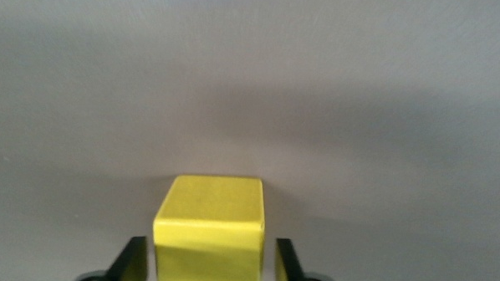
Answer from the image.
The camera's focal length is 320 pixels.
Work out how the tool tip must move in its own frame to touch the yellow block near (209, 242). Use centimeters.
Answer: left by 0.1, then up by 1.5, then back by 1.9
